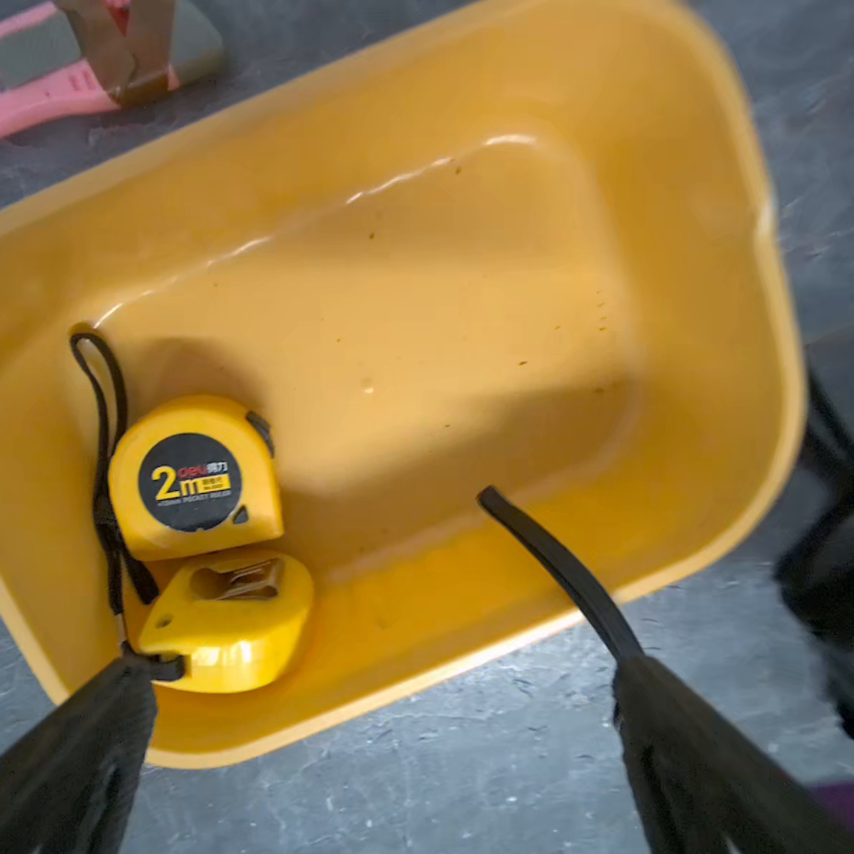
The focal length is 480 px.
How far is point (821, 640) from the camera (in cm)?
21.9
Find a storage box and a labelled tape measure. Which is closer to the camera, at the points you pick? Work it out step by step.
Storage box: at (425, 334), depth ≈ 20.1 cm
Labelled tape measure: at (194, 477), depth ≈ 17.7 cm
Depths: 17.7 < 20.1
Closer: labelled tape measure
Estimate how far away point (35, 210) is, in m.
0.127
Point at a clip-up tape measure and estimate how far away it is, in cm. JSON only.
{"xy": [231, 632], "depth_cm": 15.6}
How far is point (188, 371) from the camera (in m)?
0.197
